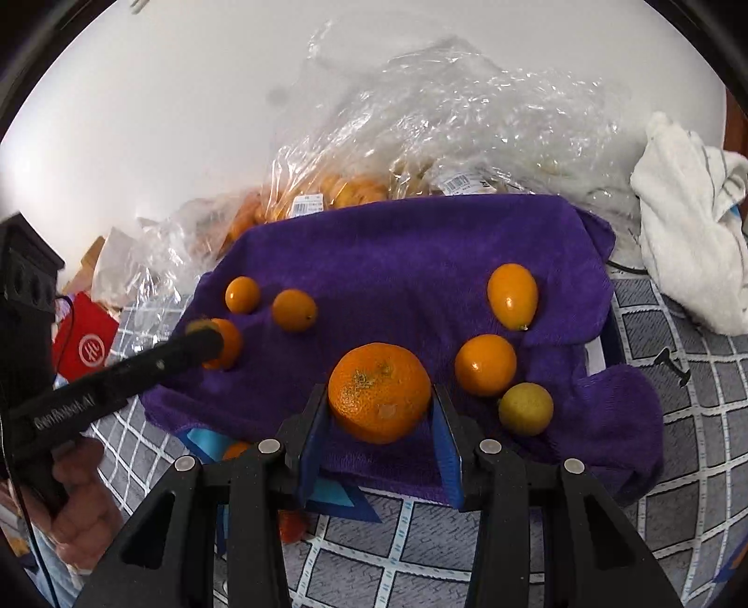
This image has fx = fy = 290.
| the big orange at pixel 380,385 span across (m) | 0.04 |
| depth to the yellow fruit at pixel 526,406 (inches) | 4 |
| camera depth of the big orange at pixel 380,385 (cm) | 10 |
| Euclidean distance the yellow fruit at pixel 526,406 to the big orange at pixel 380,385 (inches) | 3 |
